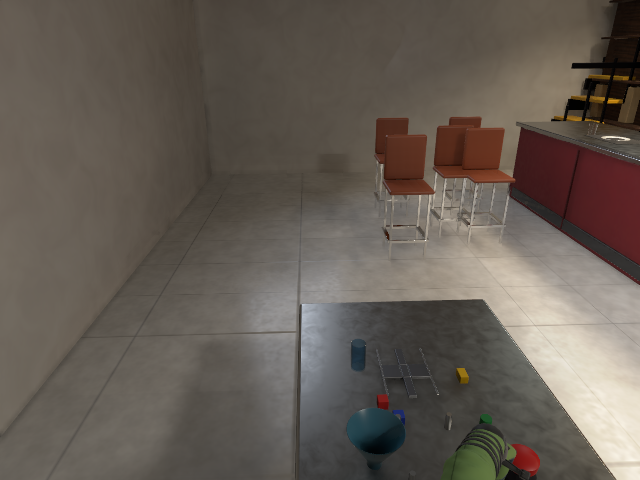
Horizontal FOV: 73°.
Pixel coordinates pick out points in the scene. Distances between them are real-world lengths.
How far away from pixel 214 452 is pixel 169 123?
13.826ft

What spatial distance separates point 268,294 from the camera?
3.721 m

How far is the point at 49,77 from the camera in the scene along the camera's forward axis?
2.856 metres

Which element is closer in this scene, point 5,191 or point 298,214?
point 5,191

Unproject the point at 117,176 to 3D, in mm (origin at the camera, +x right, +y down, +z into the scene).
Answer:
(-1811, -568, 3840)

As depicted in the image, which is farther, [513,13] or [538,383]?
[513,13]

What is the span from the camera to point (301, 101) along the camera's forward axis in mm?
7149

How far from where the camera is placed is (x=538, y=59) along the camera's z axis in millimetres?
7005

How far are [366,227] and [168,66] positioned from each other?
124.43 inches

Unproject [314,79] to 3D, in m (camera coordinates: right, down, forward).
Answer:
(-0.090, -2.624, 7.021)

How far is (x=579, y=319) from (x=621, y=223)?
4.221 feet

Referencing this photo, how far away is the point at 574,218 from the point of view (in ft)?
15.380

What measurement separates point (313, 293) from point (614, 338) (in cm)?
228.2

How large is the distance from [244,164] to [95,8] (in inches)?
161.42

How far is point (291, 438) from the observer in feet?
7.578

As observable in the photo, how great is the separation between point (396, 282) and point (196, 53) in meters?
5.066

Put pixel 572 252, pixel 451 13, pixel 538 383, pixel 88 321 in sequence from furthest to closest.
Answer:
pixel 451 13 > pixel 572 252 > pixel 88 321 > pixel 538 383

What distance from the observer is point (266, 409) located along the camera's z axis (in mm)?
2502

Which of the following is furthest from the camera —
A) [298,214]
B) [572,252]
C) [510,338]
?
[298,214]

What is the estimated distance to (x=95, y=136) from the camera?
11.344 feet

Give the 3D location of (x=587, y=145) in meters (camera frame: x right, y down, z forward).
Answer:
(2.720, -0.961, 4.367)

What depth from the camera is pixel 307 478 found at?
120.2cm
